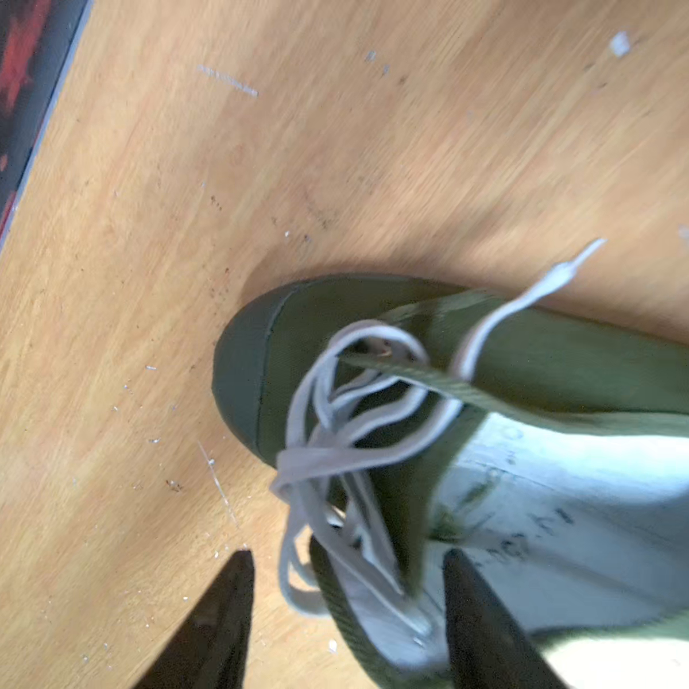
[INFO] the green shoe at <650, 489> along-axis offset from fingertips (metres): 0.05
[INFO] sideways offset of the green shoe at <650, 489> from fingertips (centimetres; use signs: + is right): +12
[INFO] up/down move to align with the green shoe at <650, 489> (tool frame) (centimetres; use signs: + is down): +2
